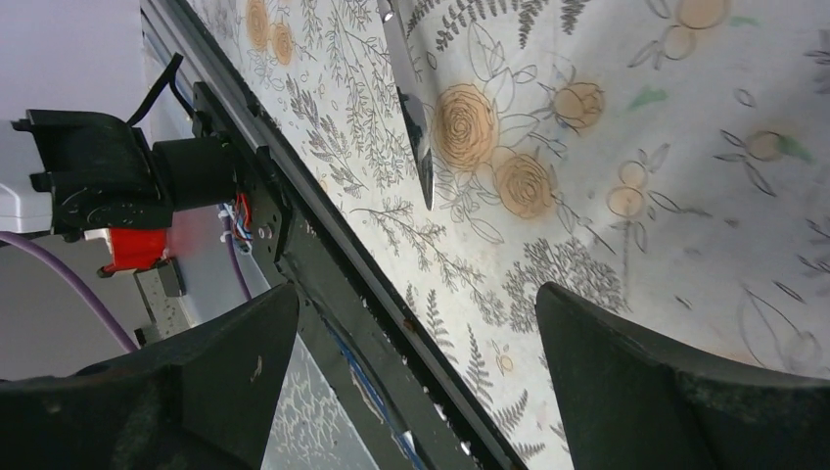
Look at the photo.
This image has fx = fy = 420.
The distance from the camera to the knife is 20.3 cm.
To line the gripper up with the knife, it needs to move 1.2 cm left.
